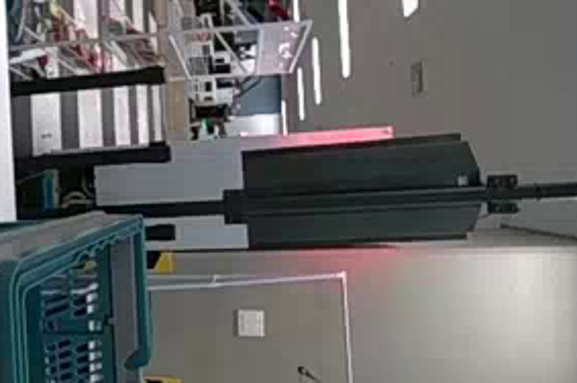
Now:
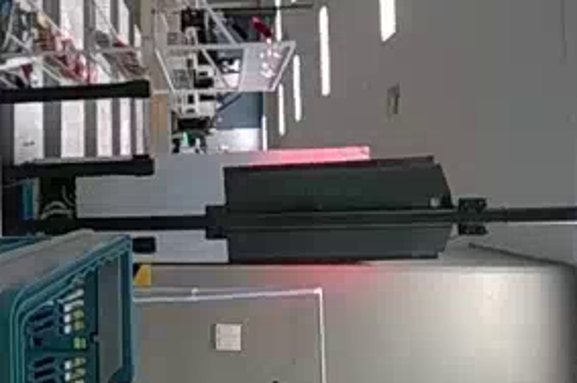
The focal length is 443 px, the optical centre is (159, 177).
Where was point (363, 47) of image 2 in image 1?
[385, 25]
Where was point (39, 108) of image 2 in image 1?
[56, 100]
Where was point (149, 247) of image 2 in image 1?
[169, 234]
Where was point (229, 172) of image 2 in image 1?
[246, 155]
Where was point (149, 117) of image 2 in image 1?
[166, 104]
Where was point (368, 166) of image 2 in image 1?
[391, 144]
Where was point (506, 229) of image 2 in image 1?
[539, 206]
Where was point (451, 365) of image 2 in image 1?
[483, 348]
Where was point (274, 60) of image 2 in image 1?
[291, 40]
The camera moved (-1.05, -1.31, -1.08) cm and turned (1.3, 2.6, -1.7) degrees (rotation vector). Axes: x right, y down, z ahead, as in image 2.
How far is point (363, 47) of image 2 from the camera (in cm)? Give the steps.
Match in image 1: (385, 25)
Lens distortion: small
Corrected for the turn = (385, 25) rotated by (-1.3, -2.6, 1.7) degrees = (363, 46)
Disparity in y = 46 - 47 = -1 px, too small to triangulate
Depth by eye ~ 439.5 cm
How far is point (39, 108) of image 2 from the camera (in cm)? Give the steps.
Match in image 1: (56, 100)
Lens distortion: small
Corrected for the turn = (56, 100) rotated by (-1.3, -2.6, 1.7) degrees = (37, 106)
Disparity in x = 37 - 39 = -2 px, too small to triangulate
Depth by eye ~ 276.6 cm
